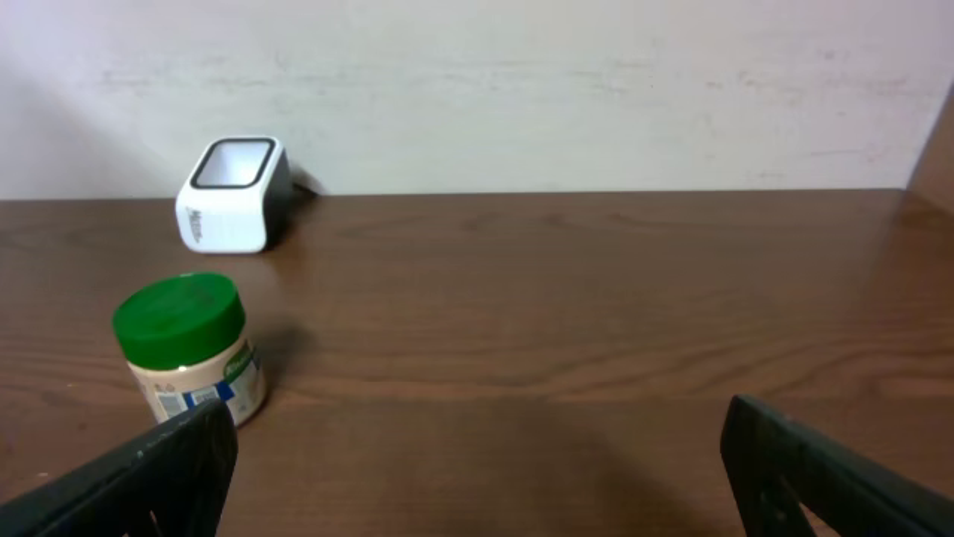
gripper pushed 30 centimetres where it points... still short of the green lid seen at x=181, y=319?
No.
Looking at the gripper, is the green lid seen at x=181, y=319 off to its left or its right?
Left.
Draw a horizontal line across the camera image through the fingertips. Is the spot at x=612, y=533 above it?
No.
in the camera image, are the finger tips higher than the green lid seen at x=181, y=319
No.
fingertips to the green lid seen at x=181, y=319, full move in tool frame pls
15.8 centimetres left, then 6.2 centimetres down, then 15.0 centimetres forward.
